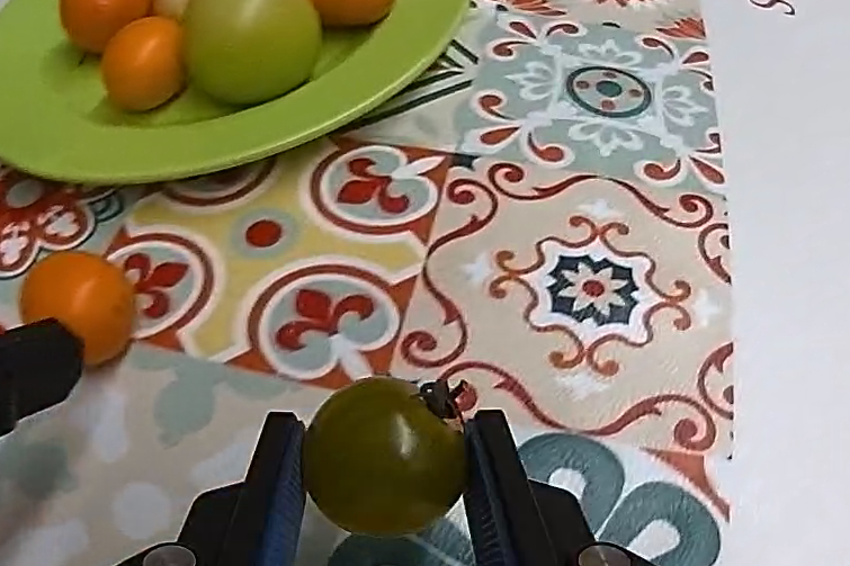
Suppose a cable pulls the dark green tomato at (x=383, y=467) and the orange at (x=82, y=289) toward the lens at the same speed. Does the dark green tomato at (x=383, y=467) arrive first?
1) no
2) yes
-> 2)
Sliding the orange at (x=82, y=289) toward the dark green tomato at (x=383, y=467)? Push it left or right, as the camera sees it?
1) right
2) left
-> 1)
If a person has spotted the orange at (x=82, y=289), is looking rightward in the picture the right advice for finding the dark green tomato at (x=383, y=467)?
1) no
2) yes
-> 2)
Stitching this image onto the left end of a panorama, would the green plate at (x=33, y=101) sit nearer the stitch line than the far edge?
1) yes
2) no
-> 2)
Flicking between left and right images of a stereo camera here, which would appear to jump more: the dark green tomato at (x=383, y=467) or the orange at (x=82, y=289)?
1) the dark green tomato
2) the orange
-> 1)
